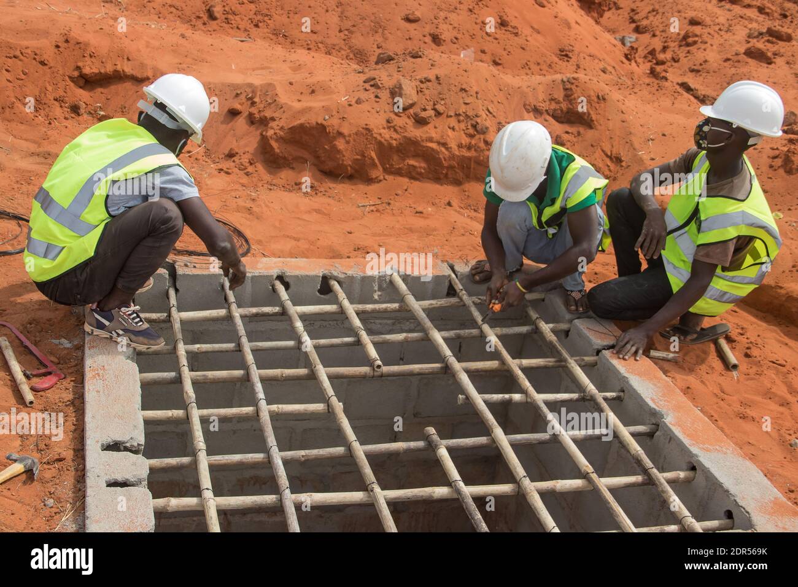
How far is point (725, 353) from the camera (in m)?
4.504
